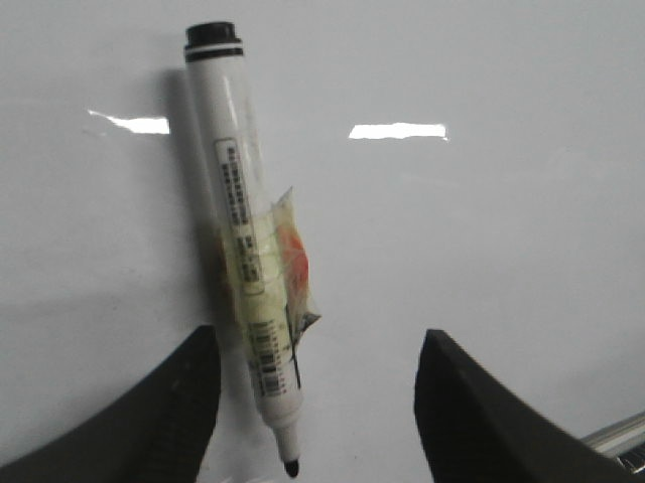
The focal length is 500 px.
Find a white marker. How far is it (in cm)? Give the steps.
Position in the image: (214, 49)
Opposite edges: (224, 254), (277, 244)
Apparent size = sqrt((277 - 224)^2 + (254 - 244)^2) = 54 px
Actual size ≈ 1.5 cm
Depth = focal length * actual size / apparent size = 500 * 1.5 / 54 = 13.9 cm
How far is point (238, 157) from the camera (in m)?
0.136
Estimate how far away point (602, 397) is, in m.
0.287
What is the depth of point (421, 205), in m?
0.199
